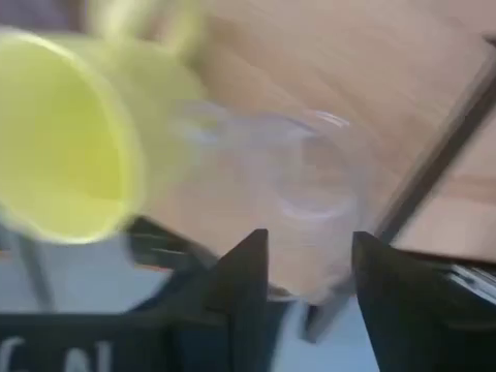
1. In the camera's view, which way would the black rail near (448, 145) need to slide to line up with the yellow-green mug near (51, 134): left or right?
left
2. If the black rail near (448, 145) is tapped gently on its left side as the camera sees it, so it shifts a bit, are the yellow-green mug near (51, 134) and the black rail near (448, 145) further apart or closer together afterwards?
further apart
